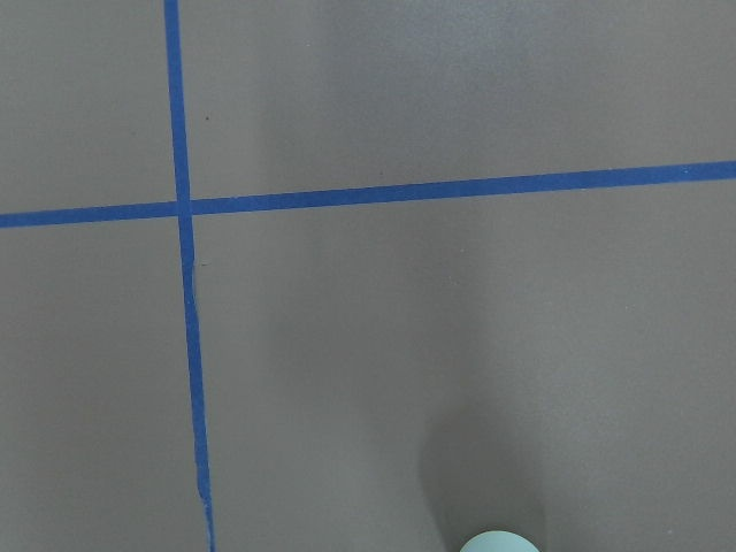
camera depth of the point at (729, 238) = 30.4 centimeters
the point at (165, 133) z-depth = 35.6 centimeters
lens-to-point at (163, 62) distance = 35.2 centimeters
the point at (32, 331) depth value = 38.5 centimeters
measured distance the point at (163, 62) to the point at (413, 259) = 21.1 centimeters
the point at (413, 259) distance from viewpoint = 33.6 centimeters
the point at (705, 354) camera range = 31.2 centimeters
